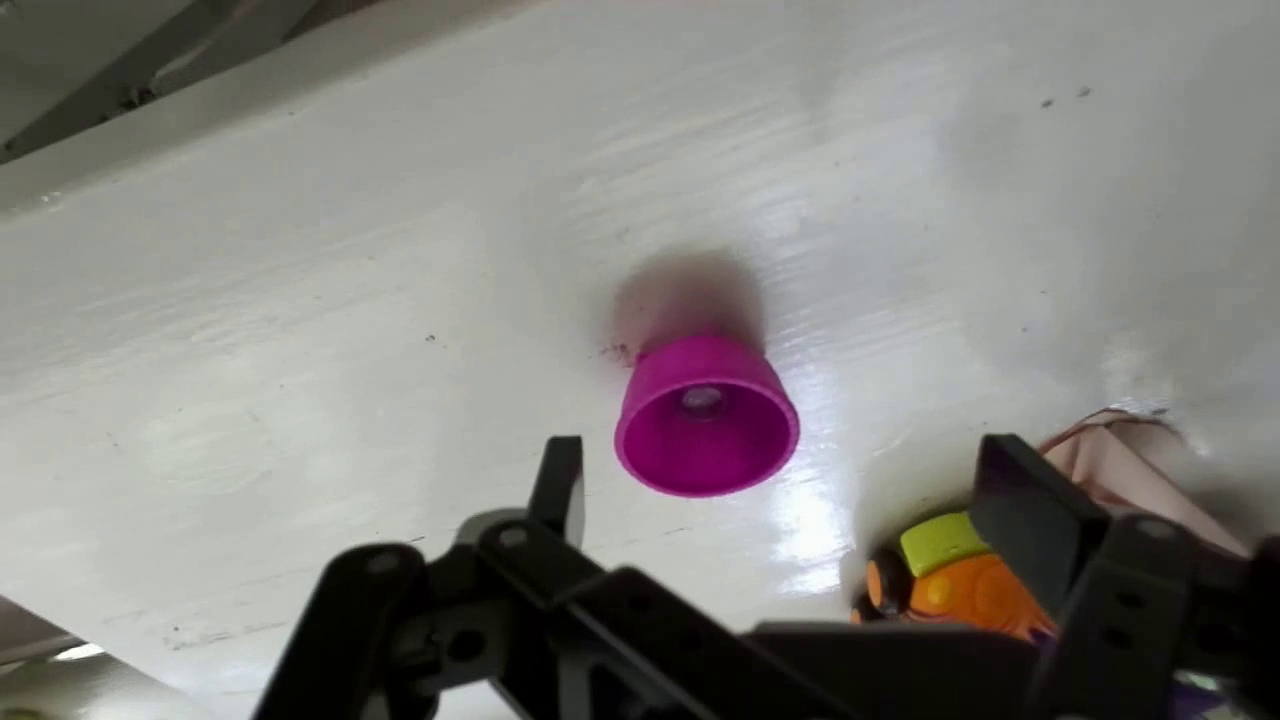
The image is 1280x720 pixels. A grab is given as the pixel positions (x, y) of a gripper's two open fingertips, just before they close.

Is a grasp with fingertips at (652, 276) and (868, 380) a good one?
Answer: No

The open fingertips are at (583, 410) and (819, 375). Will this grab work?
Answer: Yes

